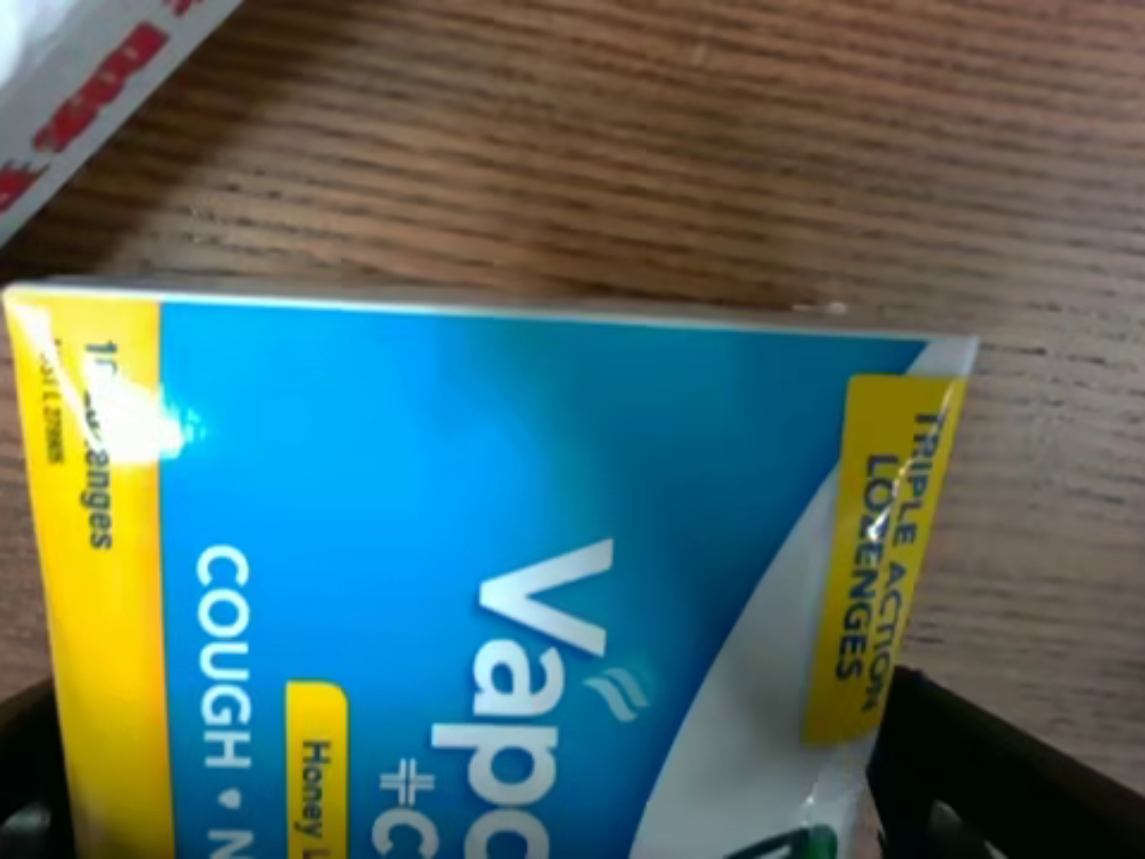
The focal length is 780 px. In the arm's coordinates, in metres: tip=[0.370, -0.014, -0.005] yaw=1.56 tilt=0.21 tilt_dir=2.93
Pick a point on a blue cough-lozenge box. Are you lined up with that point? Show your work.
Blue cough-lozenge box: at (447, 526)
Going straight down, the gripper lands at: (486, 705)
Gap right in the image ≈ -0.004 m
Gap up in the image ≈ 0.033 m
Image right, in the arm's axes = (cos(yaw), sin(yaw)) = (cos(1.56), sin(1.56)) = (0.011, 1.000)
Image up, in the arm's axes = (-sin(yaw), cos(yaw)) = (-1.000, 0.011)
Move = gap right × image right + gap up × image up = -0.004 × (0.011, 1.000) + 0.033 × (-1.000, 0.011) = (-0.033, -0.004) m
New position = tip + move = (0.370, -0.014) + (-0.033, -0.004) = (0.337, -0.018) m
Length of the move = √((-0.033)² + (-0.004)²) = 0.033 m
Lined up (within 0.02 m)? 0.033 ≥ 0.02, so no
